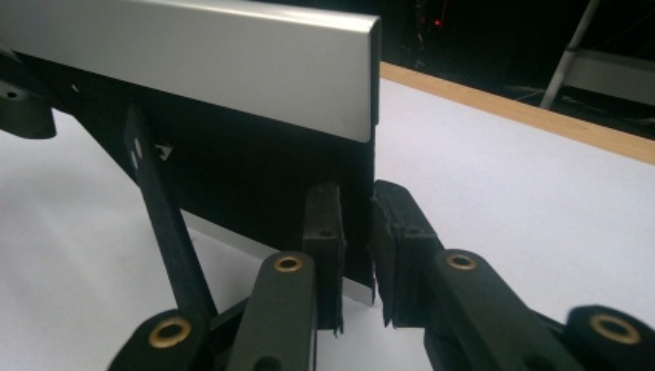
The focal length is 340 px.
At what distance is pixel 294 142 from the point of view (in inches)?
3.86

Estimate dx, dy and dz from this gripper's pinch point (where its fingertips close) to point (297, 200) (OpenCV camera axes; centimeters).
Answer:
(-2.1, -0.1, 2.2)

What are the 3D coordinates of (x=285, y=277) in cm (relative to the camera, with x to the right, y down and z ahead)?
(-0.8, 1.7, 6.3)

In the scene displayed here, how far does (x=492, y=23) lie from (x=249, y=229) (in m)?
1.651

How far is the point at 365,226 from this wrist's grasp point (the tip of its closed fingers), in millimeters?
10

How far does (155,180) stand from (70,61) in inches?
2.76

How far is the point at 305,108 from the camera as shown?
0.278ft

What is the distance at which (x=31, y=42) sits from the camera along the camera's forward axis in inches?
5.33

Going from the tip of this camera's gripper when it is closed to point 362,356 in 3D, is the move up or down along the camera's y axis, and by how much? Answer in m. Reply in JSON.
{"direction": "down", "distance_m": 0.078}

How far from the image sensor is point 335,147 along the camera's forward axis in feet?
0.302

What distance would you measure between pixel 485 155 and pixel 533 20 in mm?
1440

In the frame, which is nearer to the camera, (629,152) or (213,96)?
(213,96)

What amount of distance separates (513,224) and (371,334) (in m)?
0.131

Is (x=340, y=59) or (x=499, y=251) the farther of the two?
(x=499, y=251)

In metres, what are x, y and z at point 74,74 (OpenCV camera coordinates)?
(-0.108, -0.047, 0.142)

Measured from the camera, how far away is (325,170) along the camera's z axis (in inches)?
3.96

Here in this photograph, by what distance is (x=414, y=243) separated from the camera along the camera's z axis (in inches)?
2.88

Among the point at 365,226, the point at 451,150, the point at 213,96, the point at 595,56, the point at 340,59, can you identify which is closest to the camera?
the point at 340,59

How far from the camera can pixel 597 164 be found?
284 mm

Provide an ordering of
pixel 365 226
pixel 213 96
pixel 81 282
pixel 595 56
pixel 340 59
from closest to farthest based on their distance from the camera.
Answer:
pixel 340 59 → pixel 213 96 → pixel 365 226 → pixel 81 282 → pixel 595 56

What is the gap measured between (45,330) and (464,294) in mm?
214

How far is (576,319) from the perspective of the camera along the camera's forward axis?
5.4 centimetres

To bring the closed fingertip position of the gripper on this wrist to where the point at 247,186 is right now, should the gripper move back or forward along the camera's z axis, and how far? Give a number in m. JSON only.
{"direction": "forward", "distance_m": 0.036}

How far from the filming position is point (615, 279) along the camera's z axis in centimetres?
19.8

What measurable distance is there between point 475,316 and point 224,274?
0.174 m

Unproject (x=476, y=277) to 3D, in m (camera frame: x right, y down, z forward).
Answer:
(0.028, 0.017, 0.062)

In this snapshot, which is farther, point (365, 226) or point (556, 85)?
point (556, 85)
